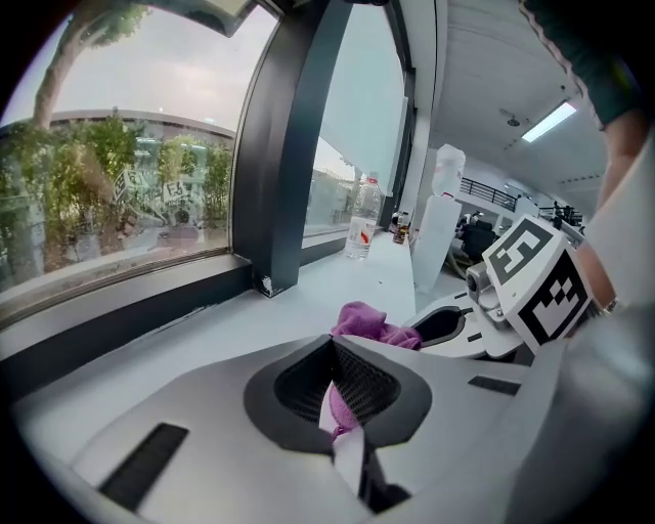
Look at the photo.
Query: what is distance of the point at 271,144 to the camera
(in inches) Round it. Tell me briefly.
Result: Around 7 inches.
Query: I'd like to know which is nearer the camera: the point at 423,154 or the point at 381,279. Tell me briefly.
Result: The point at 381,279 is nearer the lens.
Query: what depth is the point at 264,183 at
(in inches) Round it. Tell me briefly.
Result: It's roughly 8 inches from the lens.
